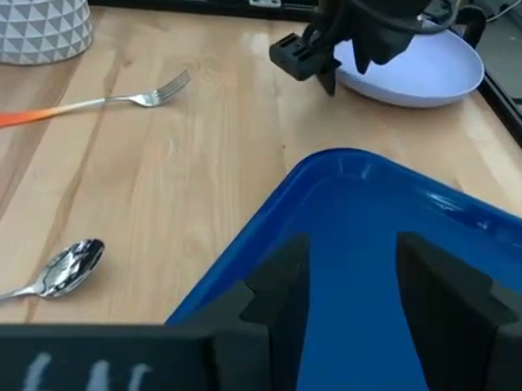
gap between jaw tips and the tray located at 363,238? A rough figure will do.
Roughly 9 inches.
